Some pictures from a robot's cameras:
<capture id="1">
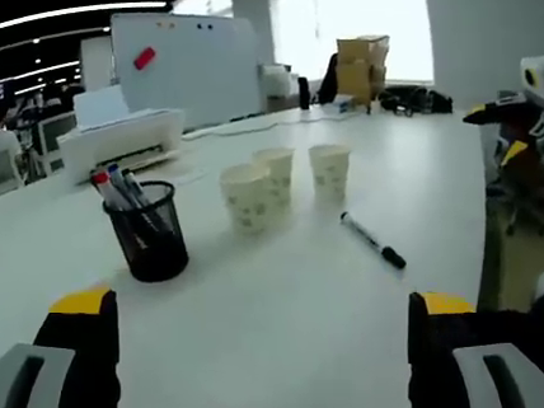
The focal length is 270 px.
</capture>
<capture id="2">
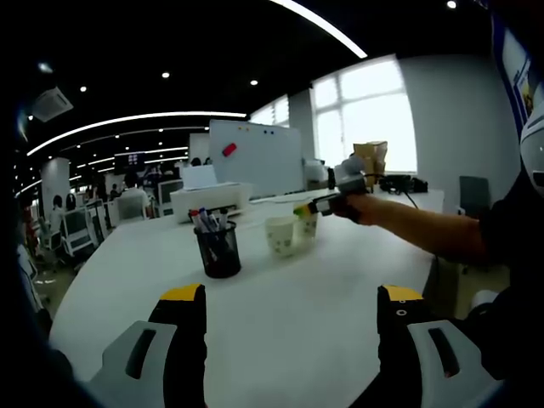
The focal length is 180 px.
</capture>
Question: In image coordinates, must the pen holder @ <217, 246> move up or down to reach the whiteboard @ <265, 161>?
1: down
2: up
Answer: 2

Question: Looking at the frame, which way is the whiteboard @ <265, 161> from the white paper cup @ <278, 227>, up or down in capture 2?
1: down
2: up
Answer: 2

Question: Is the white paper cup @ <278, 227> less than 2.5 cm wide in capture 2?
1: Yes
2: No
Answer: 2

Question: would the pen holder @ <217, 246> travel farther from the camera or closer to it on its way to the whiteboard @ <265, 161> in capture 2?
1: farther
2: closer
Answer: 1

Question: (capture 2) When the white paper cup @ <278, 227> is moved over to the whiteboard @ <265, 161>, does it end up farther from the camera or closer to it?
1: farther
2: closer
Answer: 1

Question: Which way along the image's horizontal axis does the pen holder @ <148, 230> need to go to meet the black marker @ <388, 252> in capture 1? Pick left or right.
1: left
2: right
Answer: 2

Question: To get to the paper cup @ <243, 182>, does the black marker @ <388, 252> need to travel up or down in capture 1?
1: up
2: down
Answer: 1

